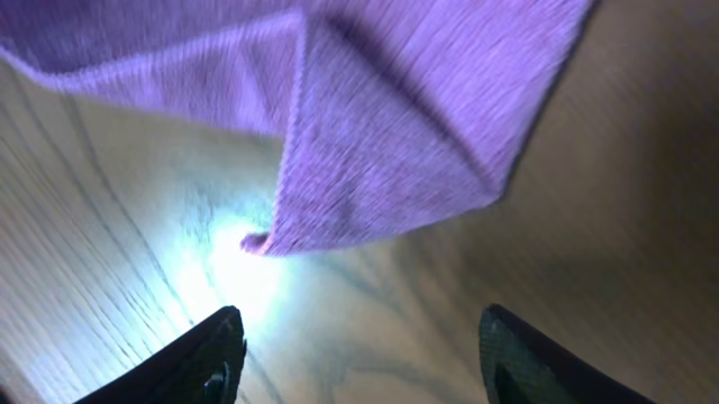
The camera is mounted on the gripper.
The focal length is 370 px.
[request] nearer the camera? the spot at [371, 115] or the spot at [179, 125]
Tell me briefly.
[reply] the spot at [371, 115]
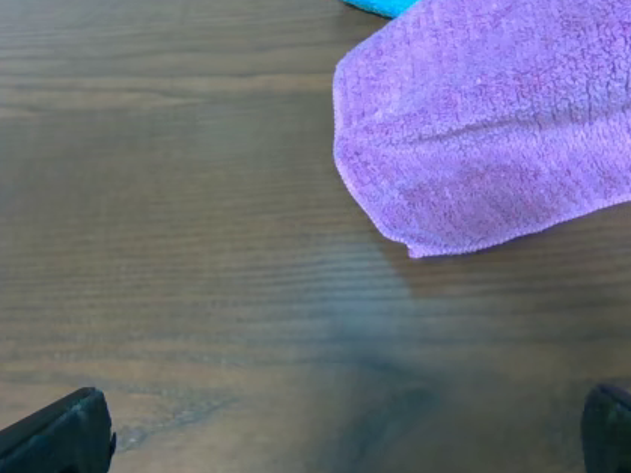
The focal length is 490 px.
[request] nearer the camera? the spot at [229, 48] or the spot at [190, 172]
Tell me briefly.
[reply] the spot at [190, 172]
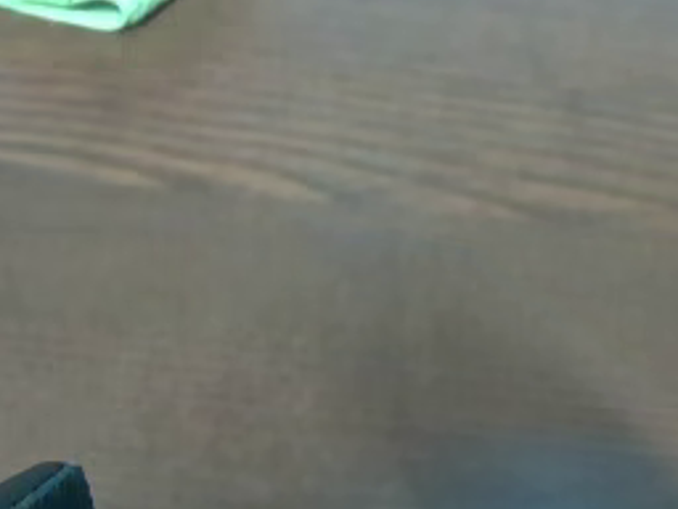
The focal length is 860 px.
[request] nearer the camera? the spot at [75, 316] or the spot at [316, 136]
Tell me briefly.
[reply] the spot at [75, 316]
